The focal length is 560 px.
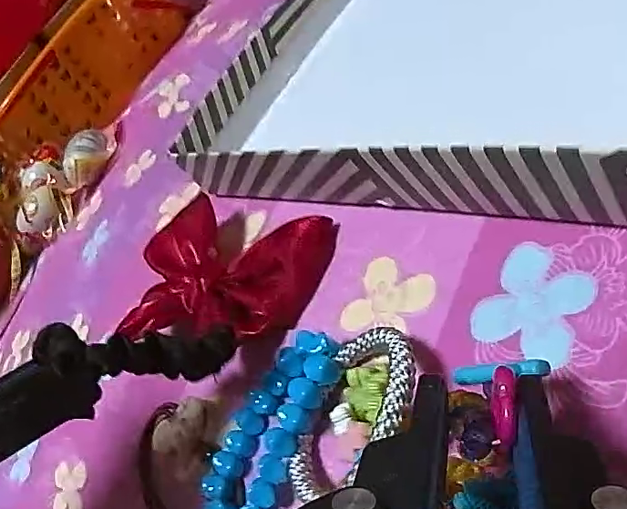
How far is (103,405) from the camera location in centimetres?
28.0

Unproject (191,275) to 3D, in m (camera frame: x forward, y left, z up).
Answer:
(0.247, 0.055, -0.009)

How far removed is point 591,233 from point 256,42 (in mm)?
240

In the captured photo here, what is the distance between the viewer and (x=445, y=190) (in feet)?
0.58

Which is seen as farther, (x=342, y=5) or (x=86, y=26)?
(x=86, y=26)

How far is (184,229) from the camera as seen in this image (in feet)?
0.88

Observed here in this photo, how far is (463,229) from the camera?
0.18m

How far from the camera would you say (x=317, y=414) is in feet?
0.57

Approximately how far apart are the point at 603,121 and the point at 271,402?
148 mm

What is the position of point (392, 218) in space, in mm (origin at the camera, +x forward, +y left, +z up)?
(211, -30, 13)

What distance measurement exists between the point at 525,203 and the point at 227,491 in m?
0.14

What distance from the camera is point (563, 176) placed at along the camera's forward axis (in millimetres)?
136

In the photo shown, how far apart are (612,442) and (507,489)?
31mm

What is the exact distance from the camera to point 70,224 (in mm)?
489

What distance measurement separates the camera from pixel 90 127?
1.908ft

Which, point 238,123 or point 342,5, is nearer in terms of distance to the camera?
point 238,123

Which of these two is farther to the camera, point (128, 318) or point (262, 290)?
point (128, 318)

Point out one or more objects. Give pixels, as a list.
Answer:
- blue bead bracelet (256, 452)
